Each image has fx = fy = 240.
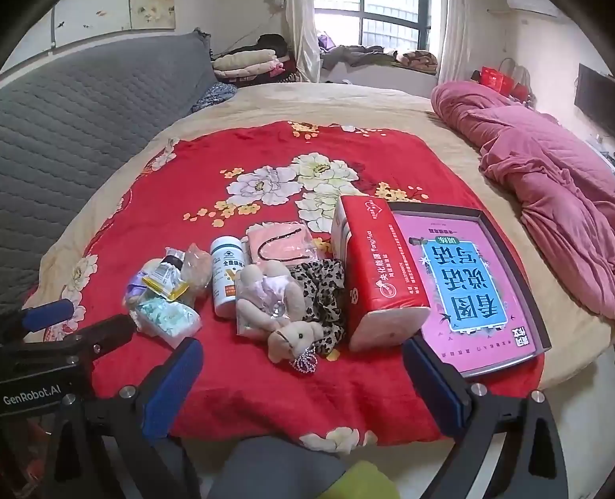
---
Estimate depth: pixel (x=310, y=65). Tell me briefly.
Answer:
192.5 centimetres from the camera.
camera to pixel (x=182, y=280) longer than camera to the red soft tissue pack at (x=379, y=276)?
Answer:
Yes.
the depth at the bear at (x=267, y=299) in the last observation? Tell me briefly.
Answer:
About 23.4 centimetres from the camera.
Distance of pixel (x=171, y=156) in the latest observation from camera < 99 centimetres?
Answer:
Yes.
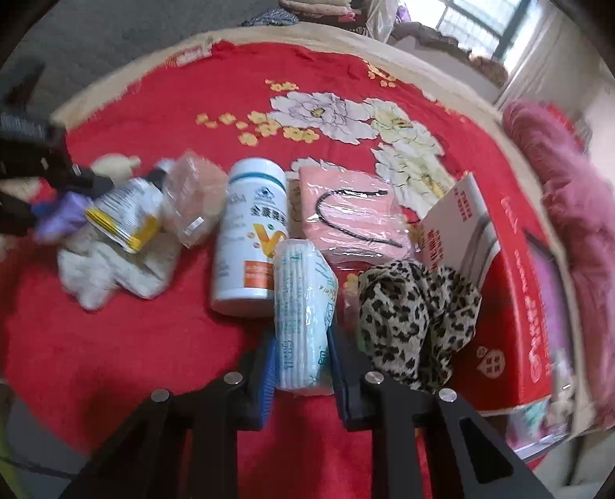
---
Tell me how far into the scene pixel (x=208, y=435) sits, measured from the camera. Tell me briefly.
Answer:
About 4.7 centimetres from the camera.
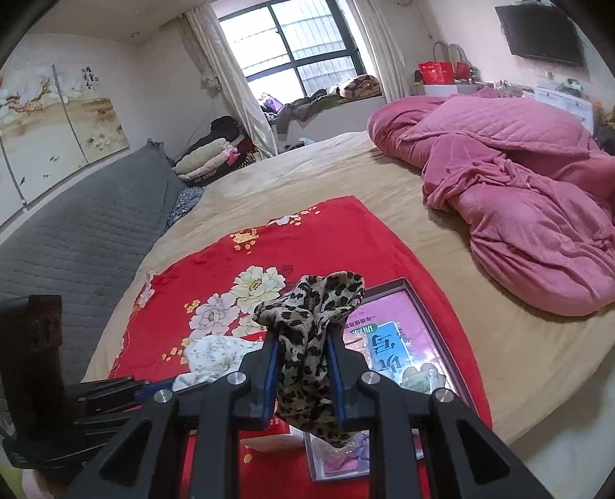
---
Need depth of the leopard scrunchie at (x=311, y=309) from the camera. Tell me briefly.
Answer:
It's about 11.7 centimetres away.
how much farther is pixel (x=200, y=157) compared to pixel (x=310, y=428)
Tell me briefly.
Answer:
170.8 centimetres farther.
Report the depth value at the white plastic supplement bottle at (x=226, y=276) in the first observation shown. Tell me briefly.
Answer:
Close to 28.7 centimetres.
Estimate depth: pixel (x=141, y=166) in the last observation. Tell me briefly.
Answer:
The camera is 138.0 centimetres from pixel (x=141, y=166) in the last observation.
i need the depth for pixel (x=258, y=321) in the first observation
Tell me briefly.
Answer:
23.1 centimetres.
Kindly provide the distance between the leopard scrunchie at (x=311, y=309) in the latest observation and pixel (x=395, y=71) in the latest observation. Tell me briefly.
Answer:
Around 326.0 centimetres.
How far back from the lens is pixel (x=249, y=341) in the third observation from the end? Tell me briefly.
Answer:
25.4 centimetres.
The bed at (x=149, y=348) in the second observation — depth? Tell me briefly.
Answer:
Maybe 11.6 centimetres.
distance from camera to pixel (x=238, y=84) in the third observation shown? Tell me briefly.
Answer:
Somewhere near 209.6 centimetres.
